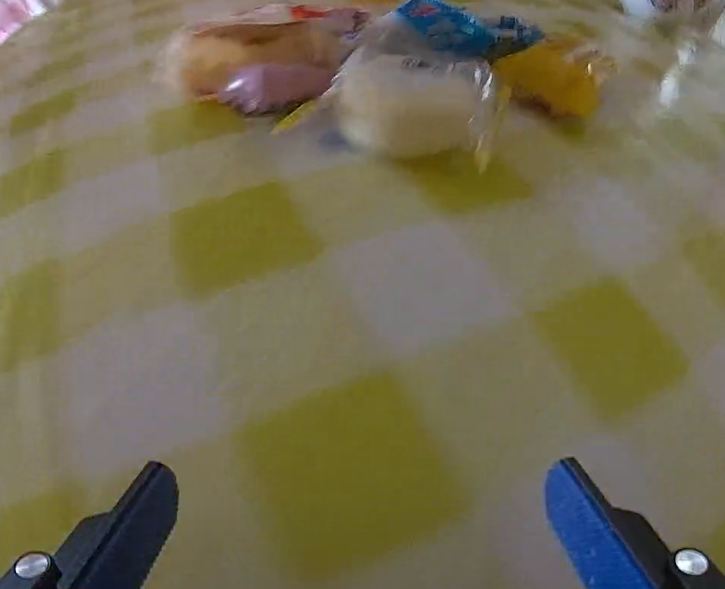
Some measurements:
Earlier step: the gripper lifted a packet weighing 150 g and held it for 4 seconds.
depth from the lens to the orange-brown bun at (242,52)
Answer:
That's 249 millimetres.
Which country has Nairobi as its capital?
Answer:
Kenya
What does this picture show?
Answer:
A gripper's view of a checked tablecloth with a cluster of colourful wrapped items towards the far side.
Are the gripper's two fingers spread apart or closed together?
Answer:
The gripper's two fingers are spread apart.
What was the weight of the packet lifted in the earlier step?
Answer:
The packet weighed 150 g.
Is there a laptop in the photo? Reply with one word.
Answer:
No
